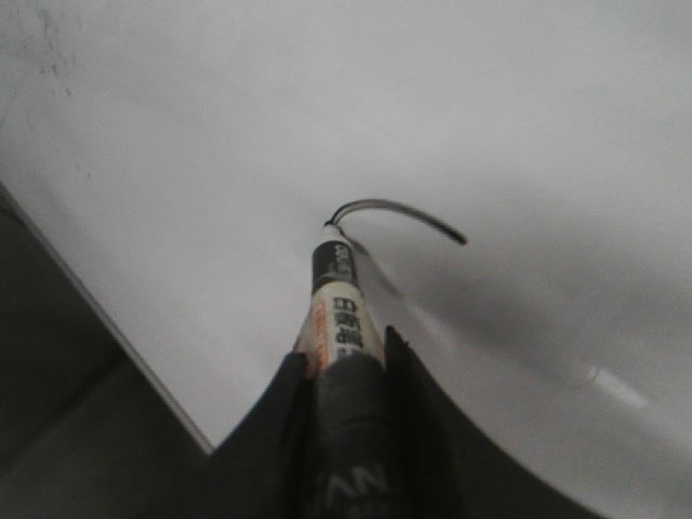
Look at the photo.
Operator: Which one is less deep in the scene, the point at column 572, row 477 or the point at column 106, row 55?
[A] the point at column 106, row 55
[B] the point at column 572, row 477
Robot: [B]
